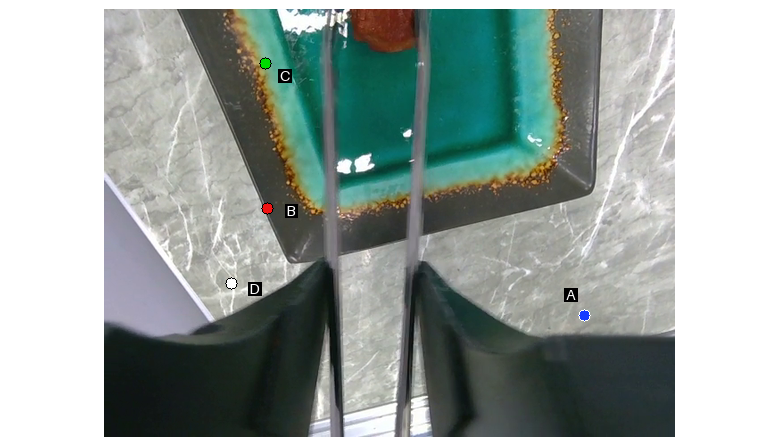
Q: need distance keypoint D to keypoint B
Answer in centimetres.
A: approx. 9.6 cm
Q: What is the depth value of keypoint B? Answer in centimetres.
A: approx. 21.5 cm
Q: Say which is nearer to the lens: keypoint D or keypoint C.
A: keypoint C
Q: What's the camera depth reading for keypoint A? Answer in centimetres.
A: approx. 31.4 cm
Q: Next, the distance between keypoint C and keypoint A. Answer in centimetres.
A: approx. 32.3 cm
